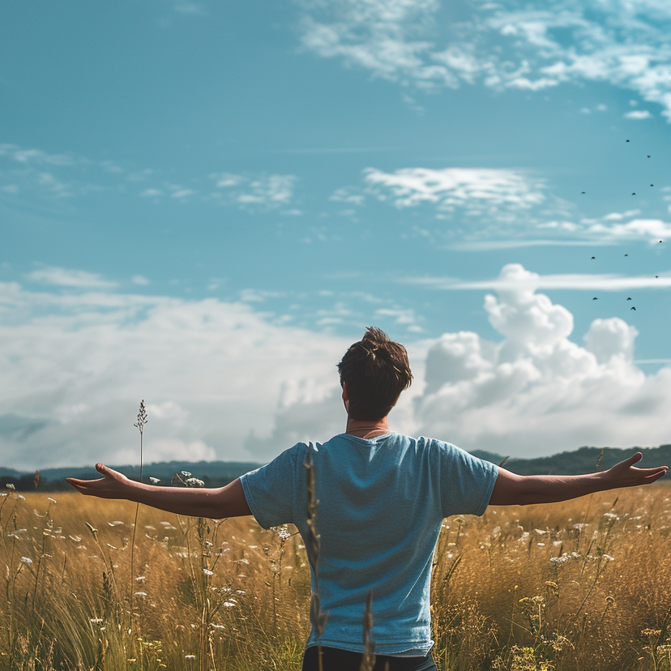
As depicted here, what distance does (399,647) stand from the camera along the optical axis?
2.40 meters

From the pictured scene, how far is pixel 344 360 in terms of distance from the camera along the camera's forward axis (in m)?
2.70

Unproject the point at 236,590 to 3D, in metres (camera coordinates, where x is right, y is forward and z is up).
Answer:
(-0.65, 4.41, -1.68)

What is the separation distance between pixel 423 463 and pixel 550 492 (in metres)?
0.57

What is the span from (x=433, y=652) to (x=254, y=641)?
3.97 feet

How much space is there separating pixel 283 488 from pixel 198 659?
2.09 metres

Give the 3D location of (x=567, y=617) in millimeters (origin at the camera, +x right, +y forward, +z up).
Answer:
(1648, 4669, -2006)

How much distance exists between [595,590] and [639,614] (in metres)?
0.44

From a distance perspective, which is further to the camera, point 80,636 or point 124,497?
point 80,636

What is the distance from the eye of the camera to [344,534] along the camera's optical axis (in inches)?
96.6

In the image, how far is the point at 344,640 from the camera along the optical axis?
2364 mm

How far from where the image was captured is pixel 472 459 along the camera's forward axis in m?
2.56

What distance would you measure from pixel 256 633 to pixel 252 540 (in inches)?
152

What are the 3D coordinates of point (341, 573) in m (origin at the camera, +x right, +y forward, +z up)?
(0.02, 2.46, -0.88)

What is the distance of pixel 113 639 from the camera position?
4.02 m

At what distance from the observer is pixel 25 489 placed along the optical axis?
33.5ft

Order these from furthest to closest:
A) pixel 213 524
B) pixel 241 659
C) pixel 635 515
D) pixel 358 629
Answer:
pixel 635 515 > pixel 213 524 > pixel 241 659 > pixel 358 629

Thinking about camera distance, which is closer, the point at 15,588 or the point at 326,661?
the point at 326,661

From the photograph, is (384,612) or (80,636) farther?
(80,636)

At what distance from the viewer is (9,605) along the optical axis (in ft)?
16.2

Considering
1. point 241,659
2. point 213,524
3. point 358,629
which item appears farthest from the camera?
point 213,524

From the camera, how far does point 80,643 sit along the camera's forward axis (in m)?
4.41

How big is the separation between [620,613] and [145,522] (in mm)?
9947
